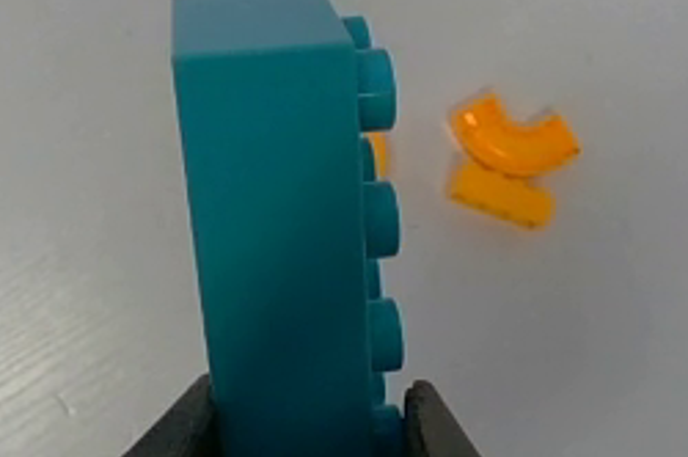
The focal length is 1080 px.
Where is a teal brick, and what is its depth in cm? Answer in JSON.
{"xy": [284, 251], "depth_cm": 12.1}
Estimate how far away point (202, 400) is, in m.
0.132
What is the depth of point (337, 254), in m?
0.122
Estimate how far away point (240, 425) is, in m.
0.130
